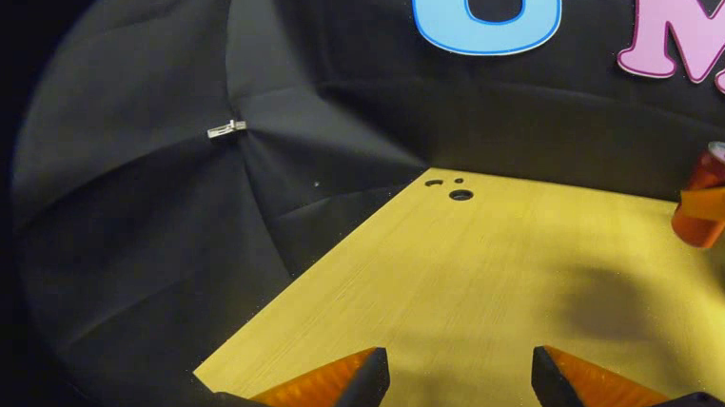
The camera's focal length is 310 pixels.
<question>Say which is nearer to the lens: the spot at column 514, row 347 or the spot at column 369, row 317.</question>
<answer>spot at column 514, row 347</answer>
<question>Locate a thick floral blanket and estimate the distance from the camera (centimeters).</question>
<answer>Not in the image.</answer>
